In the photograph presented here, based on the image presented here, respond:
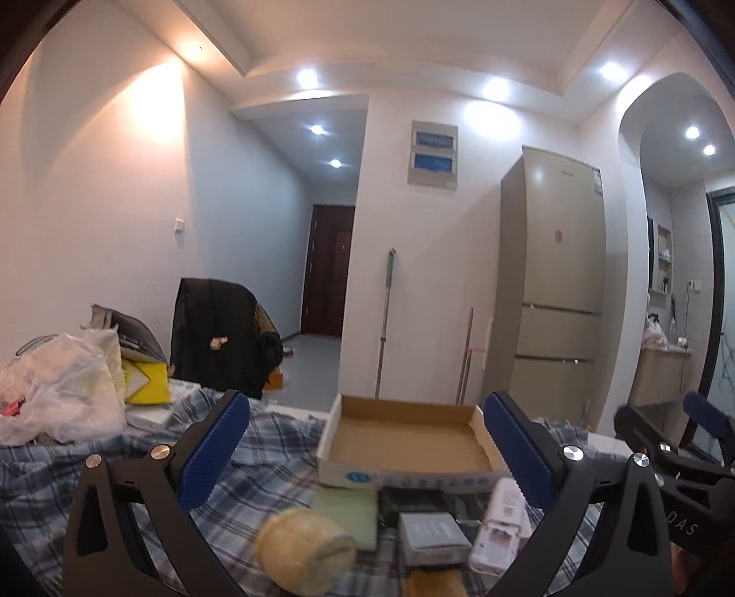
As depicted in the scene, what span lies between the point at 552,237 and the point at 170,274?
2.347 metres

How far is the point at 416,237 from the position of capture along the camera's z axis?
1.695 m

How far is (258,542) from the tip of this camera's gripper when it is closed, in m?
0.149

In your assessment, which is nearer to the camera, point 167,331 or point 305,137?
point 167,331

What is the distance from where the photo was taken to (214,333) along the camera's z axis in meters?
1.341

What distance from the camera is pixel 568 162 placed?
1058 mm

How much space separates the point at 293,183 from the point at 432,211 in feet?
8.468

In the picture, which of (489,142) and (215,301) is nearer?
(215,301)

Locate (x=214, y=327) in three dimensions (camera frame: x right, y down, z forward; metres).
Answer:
(-0.807, 0.091, 1.342)

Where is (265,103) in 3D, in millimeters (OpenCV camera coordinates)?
(-838, -1708, 1764)

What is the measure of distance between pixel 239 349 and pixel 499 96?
240.9cm

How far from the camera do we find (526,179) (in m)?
1.120

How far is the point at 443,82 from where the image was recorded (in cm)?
146.2

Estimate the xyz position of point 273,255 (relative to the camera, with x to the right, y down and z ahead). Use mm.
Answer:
(-1153, -672, 3309)

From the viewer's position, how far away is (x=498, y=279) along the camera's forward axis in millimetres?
1598

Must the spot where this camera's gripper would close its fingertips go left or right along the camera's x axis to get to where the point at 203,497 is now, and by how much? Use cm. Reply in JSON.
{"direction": "left", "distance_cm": 4.9}

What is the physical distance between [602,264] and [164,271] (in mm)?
2669

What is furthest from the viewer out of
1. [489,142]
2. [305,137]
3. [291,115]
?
[305,137]

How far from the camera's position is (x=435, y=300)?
169.7cm

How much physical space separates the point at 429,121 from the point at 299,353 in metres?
2.886

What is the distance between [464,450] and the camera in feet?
1.219

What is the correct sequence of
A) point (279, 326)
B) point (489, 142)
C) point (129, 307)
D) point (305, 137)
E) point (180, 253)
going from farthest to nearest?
point (279, 326)
point (305, 137)
point (180, 253)
point (489, 142)
point (129, 307)

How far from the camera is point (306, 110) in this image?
1.904 m

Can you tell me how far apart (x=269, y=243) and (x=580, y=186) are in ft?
10.204

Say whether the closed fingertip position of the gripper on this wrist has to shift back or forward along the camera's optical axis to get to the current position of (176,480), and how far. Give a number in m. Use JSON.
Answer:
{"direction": "back", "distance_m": 0.078}

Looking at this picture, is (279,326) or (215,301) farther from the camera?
(279,326)

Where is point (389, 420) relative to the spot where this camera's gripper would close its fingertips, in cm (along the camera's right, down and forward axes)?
(3.7, 15.1, 31.8)
